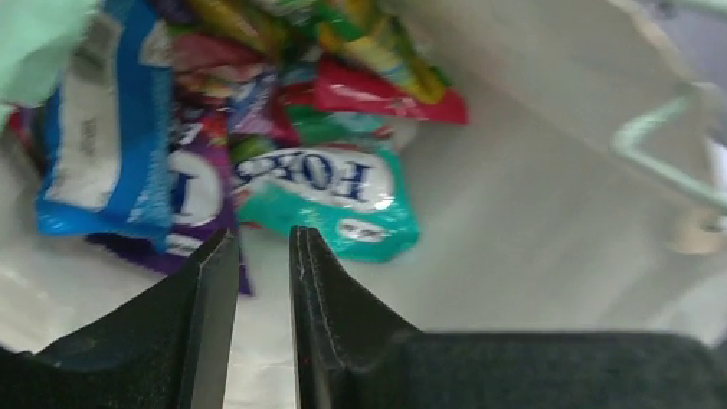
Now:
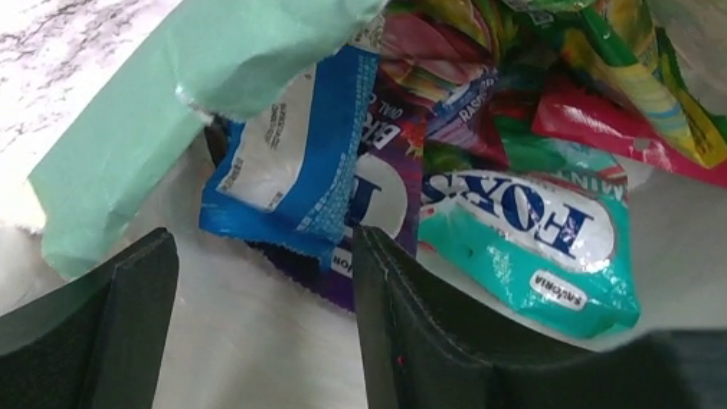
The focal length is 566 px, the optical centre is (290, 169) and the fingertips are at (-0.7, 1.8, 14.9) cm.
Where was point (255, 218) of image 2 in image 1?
[88, 216]
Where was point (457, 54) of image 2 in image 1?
[237, 58]
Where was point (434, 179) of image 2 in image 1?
[243, 165]
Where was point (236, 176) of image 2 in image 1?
[61, 184]
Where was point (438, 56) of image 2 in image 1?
[222, 63]
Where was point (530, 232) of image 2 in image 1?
[327, 190]
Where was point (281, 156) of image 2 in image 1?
[98, 160]
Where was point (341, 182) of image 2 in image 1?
[158, 174]
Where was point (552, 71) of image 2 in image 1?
[322, 61]
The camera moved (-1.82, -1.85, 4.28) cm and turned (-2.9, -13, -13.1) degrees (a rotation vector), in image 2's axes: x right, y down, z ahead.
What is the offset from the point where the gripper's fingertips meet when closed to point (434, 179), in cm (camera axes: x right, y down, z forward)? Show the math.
Same point in image 1: (243, 165)
Lens distortion: small
Without the rotation = (243, 165) rotated by (2.9, 13, 13.1) degrees = (376, 140)
Disparity in x = 376 - 434 = -58 px
Pixels from centre = 376 - 290 = 86 px
Depth = (focal length * move right - pixels from centre * move ahead) / disparity = (566 * (-1.82) - 86 * 4.28) / (-58) = (-1030.12 - 368.08) / (-58) = -1398.2 / (-58) = 24.1 cm
Right of the camera = (x - centre x) * depth / focal length = (434 - 290) * 24.1 / 566 = 6.1 cm
Down from the camera = (y - centre y) * depth / focal length = (179 - 169) * 24.1 / 566 = 0.4 cm
From the fingertips = (right, down, depth) - fingertips = (6.1, 0.4, 24.1) - (-0.7, 1.8, 14.9) = (6.8, -1.4, 9.2) cm
Between the fingers? no
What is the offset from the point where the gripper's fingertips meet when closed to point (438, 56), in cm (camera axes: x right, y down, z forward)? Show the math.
Same point in image 1: (222, 63)
Lens distortion: small
Without the rotation = (222, 63) rotated by (2.9, 13, 13.1) degrees = (379, 35)
Disparity in x = 379 - 438 = -59 px
Pixels from centre = 379 - 290 = 89 px
Depth = (focal length * move right - pixels from centre * move ahead) / disparity = (566 * (-1.82) - 89 * 4.28) / (-59) = (-1030.12 - 380.92) / (-59) = -1411.04 / (-59) = 23.9 cm
Right of the camera = (x - centre x) * depth / focal length = (438 - 290) * 23.9 / 566 = 6.2 cm
Down from the camera = (y - centre y) * depth / focal length = (56 - 169) * 23.9 / 566 = -4.8 cm
From the fingertips = (right, down, depth) - fingertips = (6.2, -4.8, 23.9) - (-0.7, 1.8, 14.9) = (6.9, -6.6, 9.0) cm
Between the fingers? no
